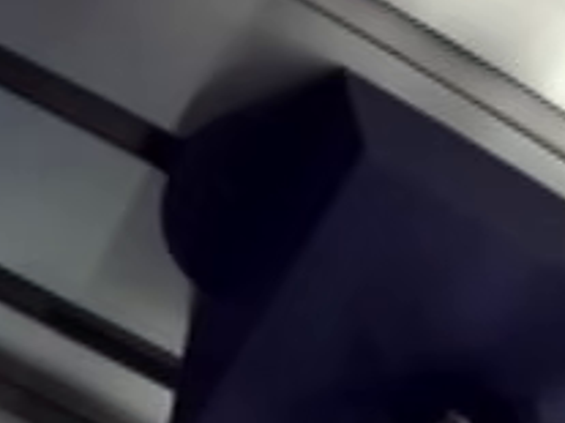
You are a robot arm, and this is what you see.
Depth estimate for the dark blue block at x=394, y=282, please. Looks like 17.2 centimetres.
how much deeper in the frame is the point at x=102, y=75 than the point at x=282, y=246 I'd say 4.6 centimetres.
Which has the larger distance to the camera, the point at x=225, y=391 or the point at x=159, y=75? The farther one is the point at x=159, y=75.
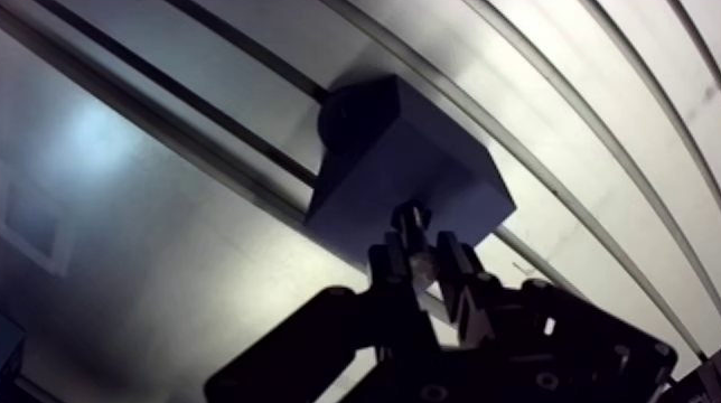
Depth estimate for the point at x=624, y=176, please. Looks like 26.0 centimetres.
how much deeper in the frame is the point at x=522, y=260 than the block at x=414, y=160 I'd say 11.4 centimetres.
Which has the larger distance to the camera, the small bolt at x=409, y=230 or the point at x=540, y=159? The farther one is the point at x=540, y=159.
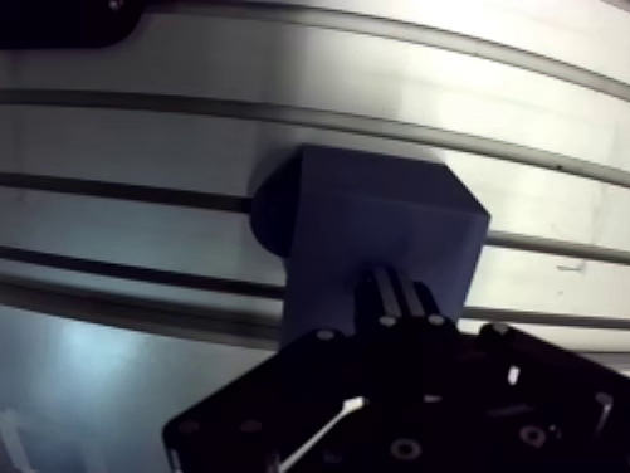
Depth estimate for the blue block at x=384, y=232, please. Looks like 17.6 centimetres.
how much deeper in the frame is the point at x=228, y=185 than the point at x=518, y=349 I'd say 12.2 centimetres.
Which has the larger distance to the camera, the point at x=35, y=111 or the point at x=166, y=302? The farther one is the point at x=166, y=302.
